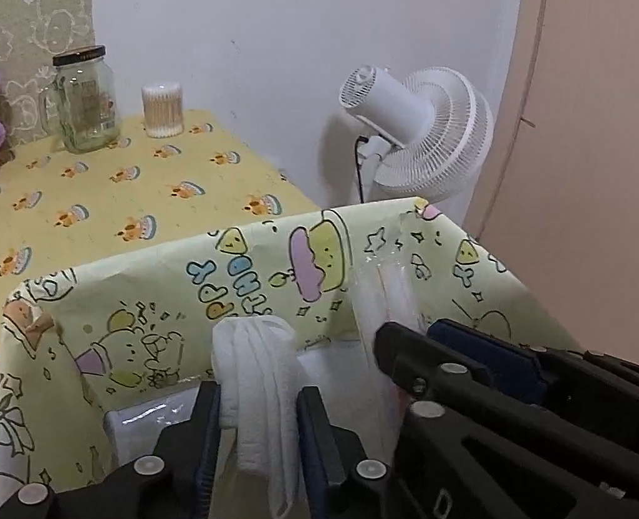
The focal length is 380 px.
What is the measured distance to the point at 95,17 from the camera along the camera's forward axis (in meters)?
0.42

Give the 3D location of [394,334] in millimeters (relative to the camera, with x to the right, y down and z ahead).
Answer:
(26, 25, 129)

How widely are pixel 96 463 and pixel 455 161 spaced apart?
0.64 m

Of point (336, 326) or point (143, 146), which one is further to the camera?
point (143, 146)

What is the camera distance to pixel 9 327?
9.3 centimetres

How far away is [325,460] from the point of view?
0.243ft

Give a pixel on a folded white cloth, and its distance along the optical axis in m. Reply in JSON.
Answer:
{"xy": [258, 389], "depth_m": 0.102}

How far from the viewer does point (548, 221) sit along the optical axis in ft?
3.23

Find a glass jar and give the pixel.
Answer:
(83, 101)

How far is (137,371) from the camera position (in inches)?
6.01

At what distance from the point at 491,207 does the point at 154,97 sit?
105.6 cm

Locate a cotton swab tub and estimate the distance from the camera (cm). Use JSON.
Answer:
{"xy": [164, 107], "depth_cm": 46.4}

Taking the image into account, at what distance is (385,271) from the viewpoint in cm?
16.4

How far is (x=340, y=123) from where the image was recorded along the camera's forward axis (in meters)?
0.81

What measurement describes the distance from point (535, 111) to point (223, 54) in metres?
0.85

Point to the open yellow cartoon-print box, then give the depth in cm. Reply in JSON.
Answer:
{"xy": [187, 282], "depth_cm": 14.3}

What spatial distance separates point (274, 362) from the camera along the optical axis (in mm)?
111

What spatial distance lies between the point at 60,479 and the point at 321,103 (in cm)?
78.4

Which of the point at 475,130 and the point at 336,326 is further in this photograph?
the point at 475,130

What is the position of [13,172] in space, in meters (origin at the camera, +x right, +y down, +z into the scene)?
(-0.397, -0.129, 0.382)

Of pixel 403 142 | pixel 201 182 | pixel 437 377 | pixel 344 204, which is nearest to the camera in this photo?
pixel 437 377
